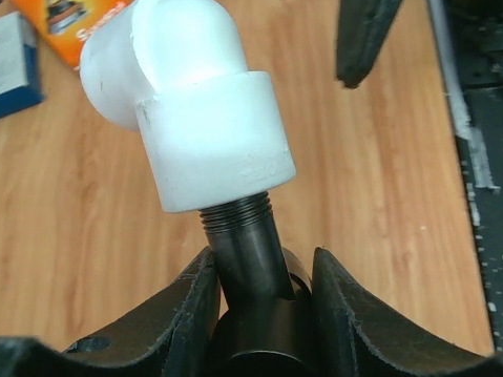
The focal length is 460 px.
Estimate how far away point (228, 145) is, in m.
0.11
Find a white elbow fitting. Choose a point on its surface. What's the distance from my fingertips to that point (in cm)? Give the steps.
Where the fingertips would meet: pixel (266, 258), depth ≈ 14.9 cm
White elbow fitting: pixel (171, 85), depth ≈ 10.7 cm
Forward = object depth - fingertip depth = 10.7 - 14.9 = -4.2 cm
Right of the fingertips ≈ -2.2 cm
Down from the fingertips ≈ -4.6 cm
Total distance = √(forward² + right² + down²) = √((-4.2)² + (-2.2)² + (-4.6)²) = 6.6 cm
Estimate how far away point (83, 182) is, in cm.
46.6
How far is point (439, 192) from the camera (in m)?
0.41
